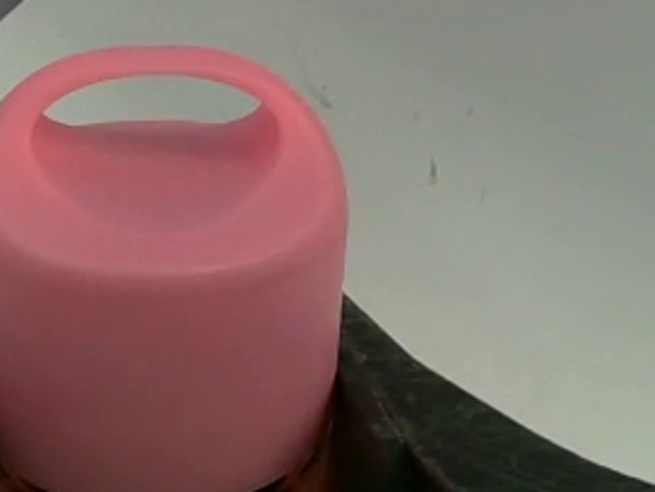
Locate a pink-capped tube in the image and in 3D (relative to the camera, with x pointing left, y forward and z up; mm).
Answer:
(145, 264), at (17, 87, -2)

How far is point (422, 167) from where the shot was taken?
1.168 feet

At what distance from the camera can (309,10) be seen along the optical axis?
0.389 m

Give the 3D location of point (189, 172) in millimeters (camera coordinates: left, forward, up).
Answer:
(15, 100, 8)

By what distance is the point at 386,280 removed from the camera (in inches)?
13.04

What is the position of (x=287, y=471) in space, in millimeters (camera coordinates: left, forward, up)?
(5, 106, -25)

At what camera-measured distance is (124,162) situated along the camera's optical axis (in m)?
0.099

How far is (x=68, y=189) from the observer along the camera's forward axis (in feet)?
0.304

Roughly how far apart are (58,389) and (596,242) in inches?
11.12

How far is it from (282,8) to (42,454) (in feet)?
1.032

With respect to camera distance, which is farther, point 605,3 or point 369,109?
point 605,3

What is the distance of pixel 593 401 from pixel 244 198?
246 mm

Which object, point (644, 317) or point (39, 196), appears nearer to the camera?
point (39, 196)

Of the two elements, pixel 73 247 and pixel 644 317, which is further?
pixel 644 317

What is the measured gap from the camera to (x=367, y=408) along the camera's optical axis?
96mm

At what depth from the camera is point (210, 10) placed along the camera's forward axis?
15.14 inches

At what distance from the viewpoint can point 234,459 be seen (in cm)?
9.9
